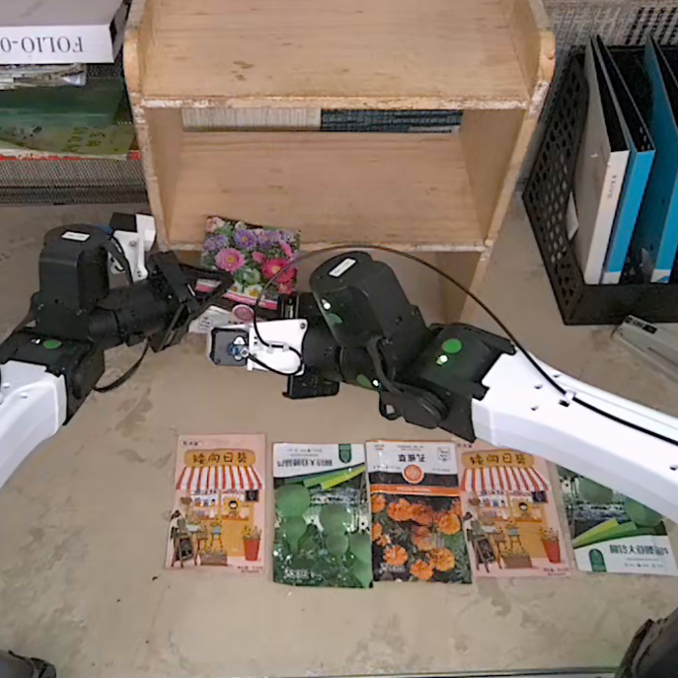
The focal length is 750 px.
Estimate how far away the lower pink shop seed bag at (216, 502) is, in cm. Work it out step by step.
Opposite edges: (216, 433), (216, 571)
Actual span ≈ 16.6 cm
Span in the image = 571 - 433 = 138 px
Distance = focal length × actual span / span in the image = 750 × 16.6 / 138 = 90.2 cm
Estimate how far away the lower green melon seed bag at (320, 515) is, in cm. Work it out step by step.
Opposite edges: (273, 515), (368, 515)
Actual span ≈ 11.3 cm
Span in the image = 368 - 273 = 95 px
Distance = focal length × actual span / span in the image = 750 × 11.3 / 95 = 89.2 cm
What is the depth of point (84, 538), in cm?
88.1
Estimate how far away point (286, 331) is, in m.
0.69
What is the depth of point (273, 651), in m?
0.80
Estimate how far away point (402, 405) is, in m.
0.59
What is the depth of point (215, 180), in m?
0.95
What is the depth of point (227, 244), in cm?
86.3
